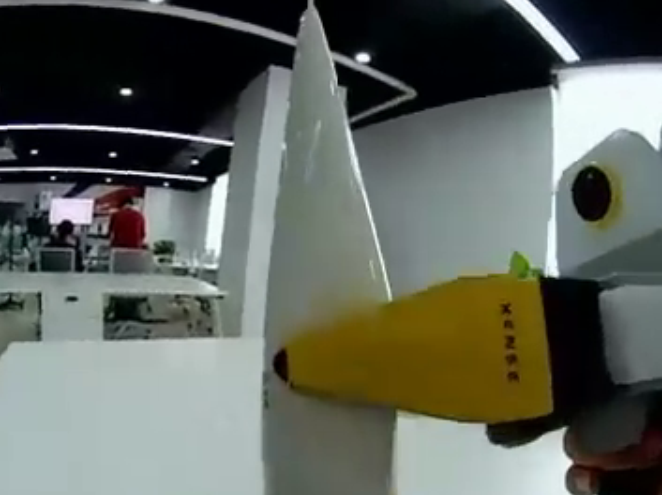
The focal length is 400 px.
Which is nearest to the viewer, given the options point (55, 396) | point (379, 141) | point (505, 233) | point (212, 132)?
point (55, 396)

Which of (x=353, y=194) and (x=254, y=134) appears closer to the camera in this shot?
(x=353, y=194)

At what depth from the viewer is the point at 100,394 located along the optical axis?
0.569m

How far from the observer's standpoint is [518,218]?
2.541 meters

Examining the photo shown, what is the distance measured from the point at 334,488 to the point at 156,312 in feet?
13.125

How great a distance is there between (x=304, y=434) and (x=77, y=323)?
2.455 metres

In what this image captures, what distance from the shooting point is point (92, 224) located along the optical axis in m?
4.255

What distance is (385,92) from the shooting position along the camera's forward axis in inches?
132.14

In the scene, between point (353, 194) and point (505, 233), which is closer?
point (353, 194)

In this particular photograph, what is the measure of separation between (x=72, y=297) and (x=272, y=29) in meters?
2.194

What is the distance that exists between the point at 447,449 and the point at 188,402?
0.445 meters

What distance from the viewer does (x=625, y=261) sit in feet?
0.368

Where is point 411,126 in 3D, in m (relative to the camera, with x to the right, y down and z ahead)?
(0.729, -1.112, 3.430)

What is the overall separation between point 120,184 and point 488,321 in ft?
19.422

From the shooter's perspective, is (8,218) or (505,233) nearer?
(505,233)

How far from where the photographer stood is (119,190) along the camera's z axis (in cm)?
500.7

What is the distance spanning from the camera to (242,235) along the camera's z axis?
114.96 inches

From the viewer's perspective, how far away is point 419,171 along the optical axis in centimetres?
329.7

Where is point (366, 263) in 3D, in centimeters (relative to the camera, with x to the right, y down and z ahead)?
(0.8, 0.3, 8.9)

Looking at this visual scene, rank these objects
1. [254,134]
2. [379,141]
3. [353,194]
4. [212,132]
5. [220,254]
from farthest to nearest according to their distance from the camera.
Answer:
1. [212,132]
2. [379,141]
3. [220,254]
4. [254,134]
5. [353,194]

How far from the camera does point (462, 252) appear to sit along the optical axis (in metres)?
2.861

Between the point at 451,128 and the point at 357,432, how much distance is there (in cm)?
333.6

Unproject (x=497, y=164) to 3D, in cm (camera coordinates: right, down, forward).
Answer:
(122.5, -66.2, 271.9)
